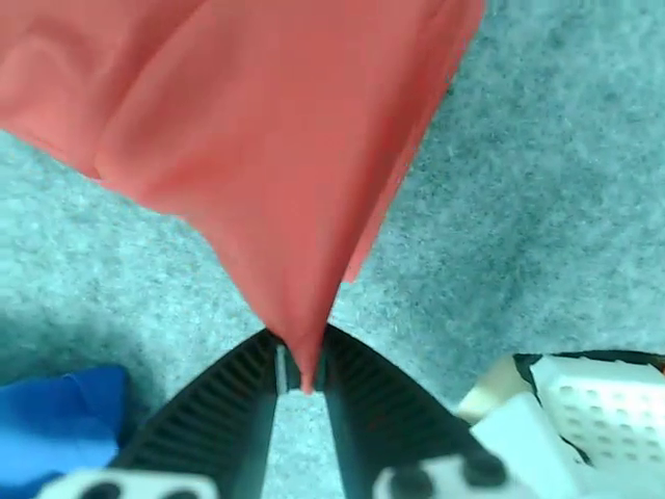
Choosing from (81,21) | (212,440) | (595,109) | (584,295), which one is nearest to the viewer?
(212,440)

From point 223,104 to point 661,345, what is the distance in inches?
7.80

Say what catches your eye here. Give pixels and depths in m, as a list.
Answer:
- blue shirt [52,426]: 0.160 m

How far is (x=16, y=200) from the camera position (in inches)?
6.66

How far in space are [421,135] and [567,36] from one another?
0.184ft

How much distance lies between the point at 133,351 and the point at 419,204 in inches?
5.14

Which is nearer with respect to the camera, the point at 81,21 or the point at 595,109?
the point at 81,21

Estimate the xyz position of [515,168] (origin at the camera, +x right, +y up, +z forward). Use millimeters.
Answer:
(66, 29, 167)

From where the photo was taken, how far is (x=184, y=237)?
0.176 meters

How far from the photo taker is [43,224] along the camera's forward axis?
173 millimetres

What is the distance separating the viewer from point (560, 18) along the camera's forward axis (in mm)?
149

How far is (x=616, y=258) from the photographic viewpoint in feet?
0.595

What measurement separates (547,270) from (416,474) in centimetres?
13.3

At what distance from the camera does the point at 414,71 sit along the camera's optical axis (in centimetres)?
13.6

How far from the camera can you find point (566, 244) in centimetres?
17.9

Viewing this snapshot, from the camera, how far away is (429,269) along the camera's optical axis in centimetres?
18.3

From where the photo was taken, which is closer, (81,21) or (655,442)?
(81,21)

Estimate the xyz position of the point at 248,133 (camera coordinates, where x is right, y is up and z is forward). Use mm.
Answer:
(-25, 36, 142)
